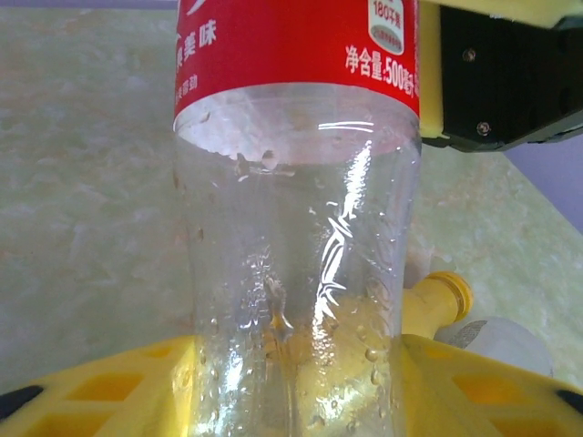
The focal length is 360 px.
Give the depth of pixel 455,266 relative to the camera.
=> Relative to the camera, pixel 455,266 sits at a depth of 36.9 centimetres.
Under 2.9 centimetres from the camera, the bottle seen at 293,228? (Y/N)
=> N
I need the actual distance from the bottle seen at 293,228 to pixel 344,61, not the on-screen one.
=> From the bottle seen at 293,228 to pixel 344,61 it is 3.0 centimetres.
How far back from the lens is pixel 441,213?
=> The distance between the lens and pixel 441,213 is 40.8 centimetres.
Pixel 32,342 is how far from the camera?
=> Relative to the camera, pixel 32,342 sits at a depth of 20.4 centimetres.
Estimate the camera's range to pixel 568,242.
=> Looking through the camera, pixel 568,242 is about 47.5 centimetres away.
